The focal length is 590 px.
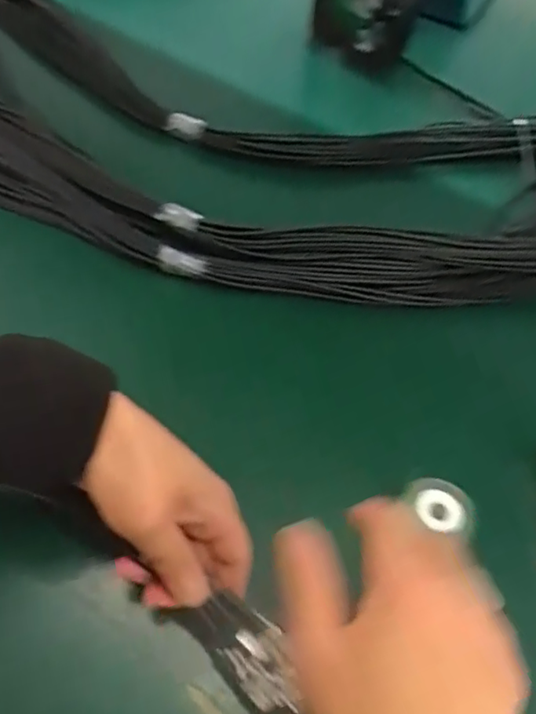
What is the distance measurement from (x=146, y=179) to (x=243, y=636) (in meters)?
0.468

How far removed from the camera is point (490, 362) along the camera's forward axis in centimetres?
108.9

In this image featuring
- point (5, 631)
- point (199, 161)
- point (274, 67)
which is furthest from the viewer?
point (274, 67)

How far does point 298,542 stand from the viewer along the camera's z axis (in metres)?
0.269

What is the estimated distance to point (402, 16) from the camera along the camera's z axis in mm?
659

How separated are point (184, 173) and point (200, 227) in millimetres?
141

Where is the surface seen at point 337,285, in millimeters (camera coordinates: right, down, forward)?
(57, -59, 489)

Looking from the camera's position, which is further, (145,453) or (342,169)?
(342,169)

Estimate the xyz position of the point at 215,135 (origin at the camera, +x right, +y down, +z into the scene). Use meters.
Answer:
(-0.050, -0.210, 0.554)

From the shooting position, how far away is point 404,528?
273 millimetres

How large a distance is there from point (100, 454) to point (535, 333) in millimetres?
985

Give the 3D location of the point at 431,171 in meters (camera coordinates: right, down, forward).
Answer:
(0.161, -0.184, 0.587)

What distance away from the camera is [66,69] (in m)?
0.609

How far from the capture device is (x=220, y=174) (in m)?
0.580

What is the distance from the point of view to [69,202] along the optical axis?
0.506 metres

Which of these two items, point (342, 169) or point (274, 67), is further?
point (274, 67)

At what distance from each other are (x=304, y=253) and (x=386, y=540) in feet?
0.858

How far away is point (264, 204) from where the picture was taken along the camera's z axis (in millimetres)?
607

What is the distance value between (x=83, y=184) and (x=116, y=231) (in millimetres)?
54

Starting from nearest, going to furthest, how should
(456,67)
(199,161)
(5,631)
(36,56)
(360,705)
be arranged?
(360,705) < (5,631) < (199,161) < (36,56) < (456,67)

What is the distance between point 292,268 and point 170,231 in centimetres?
10.8

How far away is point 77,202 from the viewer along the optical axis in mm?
505

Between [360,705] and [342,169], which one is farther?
[342,169]
